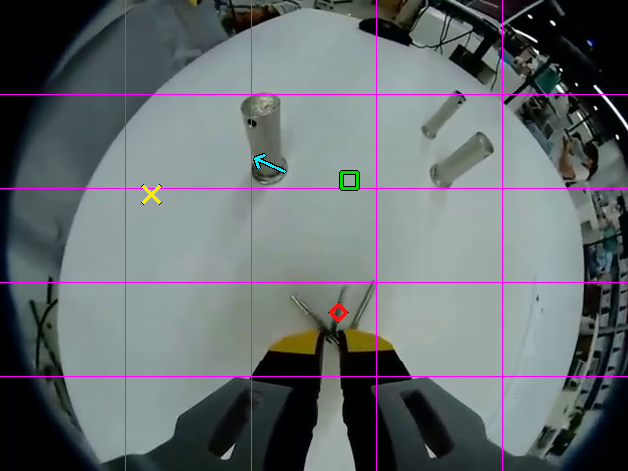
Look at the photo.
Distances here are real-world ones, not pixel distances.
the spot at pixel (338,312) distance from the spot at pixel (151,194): 174 mm
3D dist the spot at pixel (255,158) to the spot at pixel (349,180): 72 mm
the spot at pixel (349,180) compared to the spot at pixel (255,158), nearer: The spot at pixel (255,158)
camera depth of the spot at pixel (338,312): 130 mm
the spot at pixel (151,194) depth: 124 mm
